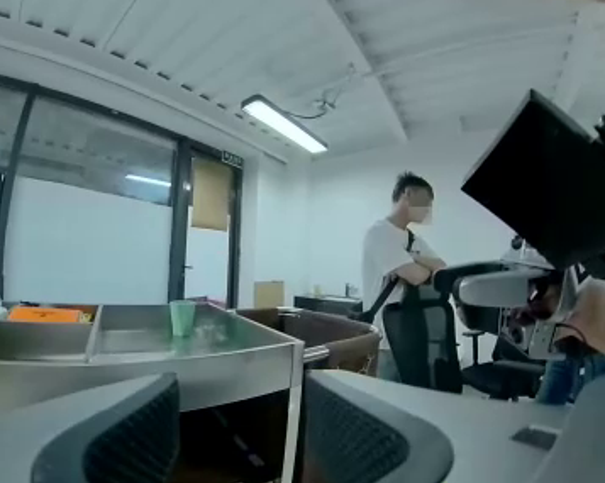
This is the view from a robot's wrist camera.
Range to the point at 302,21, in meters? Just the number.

1.589

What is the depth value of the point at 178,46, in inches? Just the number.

64.8

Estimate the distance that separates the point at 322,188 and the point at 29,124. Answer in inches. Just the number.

140.0

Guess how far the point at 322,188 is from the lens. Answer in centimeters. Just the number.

375.3

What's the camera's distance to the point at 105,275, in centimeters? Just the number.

189.9

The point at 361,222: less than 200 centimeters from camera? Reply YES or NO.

NO

